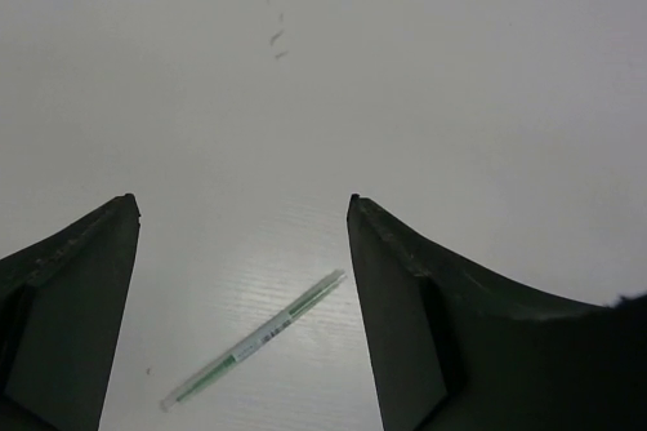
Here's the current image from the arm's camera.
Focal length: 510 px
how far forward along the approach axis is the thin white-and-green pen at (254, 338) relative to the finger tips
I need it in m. 0.040 metres
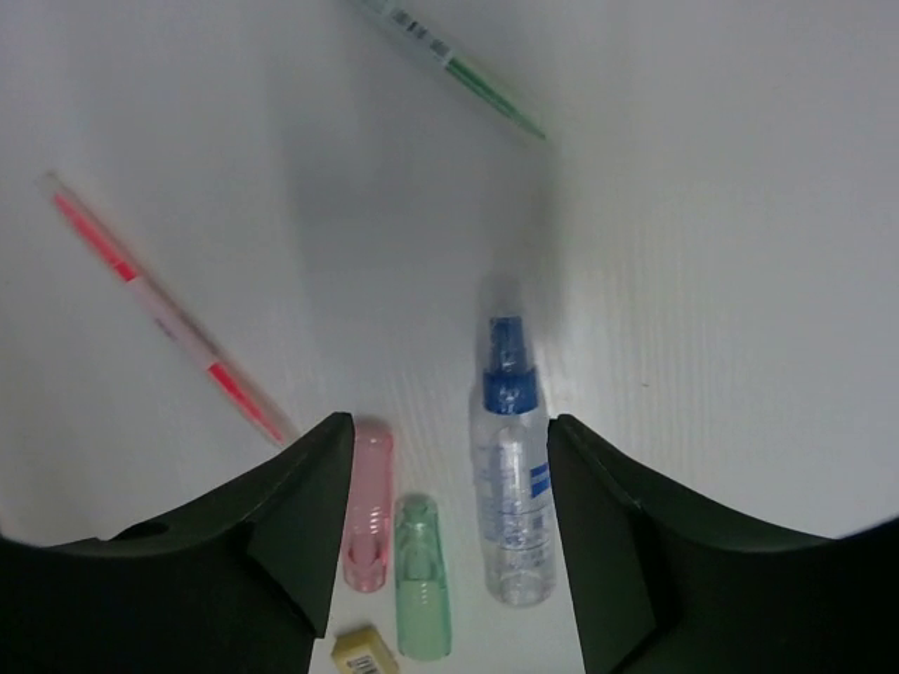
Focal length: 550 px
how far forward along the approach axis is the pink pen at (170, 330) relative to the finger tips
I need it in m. 0.083 metres
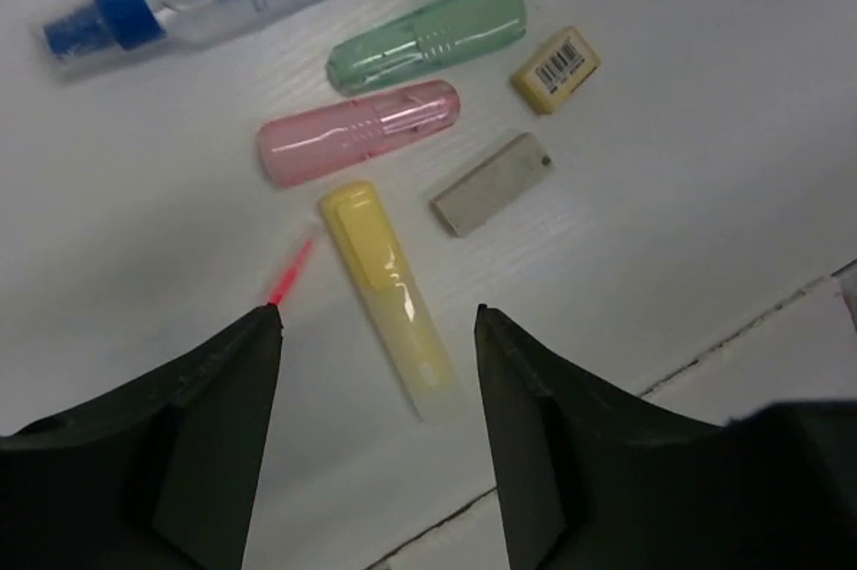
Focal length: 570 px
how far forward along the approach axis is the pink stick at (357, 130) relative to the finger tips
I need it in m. 0.102 metres
